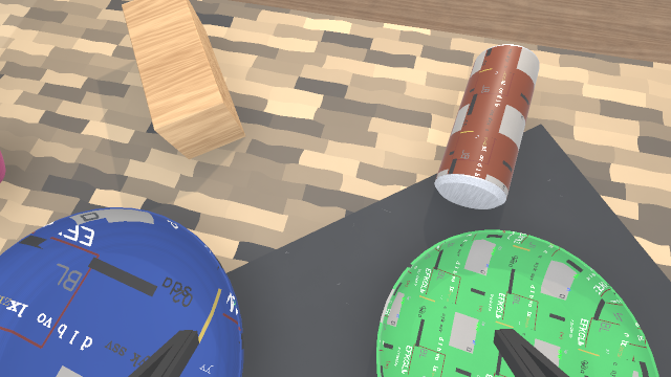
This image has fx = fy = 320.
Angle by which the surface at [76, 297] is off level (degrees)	0
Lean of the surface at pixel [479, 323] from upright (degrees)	90
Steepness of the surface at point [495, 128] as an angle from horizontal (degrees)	1
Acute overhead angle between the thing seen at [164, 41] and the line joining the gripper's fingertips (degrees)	67
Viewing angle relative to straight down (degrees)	20
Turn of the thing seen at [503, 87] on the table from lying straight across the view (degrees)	68
